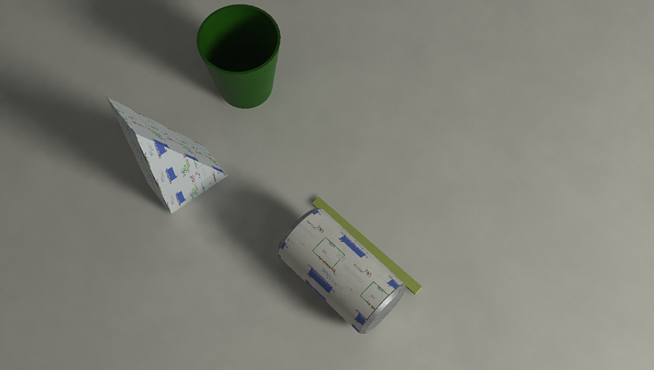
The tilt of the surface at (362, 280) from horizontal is 2°.
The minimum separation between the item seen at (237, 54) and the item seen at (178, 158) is 0.058 m.
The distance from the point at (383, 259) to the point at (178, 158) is 0.238 m.
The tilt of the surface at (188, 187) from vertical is 0°.
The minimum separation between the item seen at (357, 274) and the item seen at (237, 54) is 0.153 m.
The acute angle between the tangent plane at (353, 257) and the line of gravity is 71°.
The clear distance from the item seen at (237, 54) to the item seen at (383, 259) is 0.133 m.
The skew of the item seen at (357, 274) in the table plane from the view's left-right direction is 44°.
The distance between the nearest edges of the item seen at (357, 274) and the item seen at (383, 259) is 0.017 m.
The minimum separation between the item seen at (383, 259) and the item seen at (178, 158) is 0.099 m.
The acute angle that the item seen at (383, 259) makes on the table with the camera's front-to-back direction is 48°.
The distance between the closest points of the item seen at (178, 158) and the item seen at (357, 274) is 0.111 m.
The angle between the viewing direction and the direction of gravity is 24°.
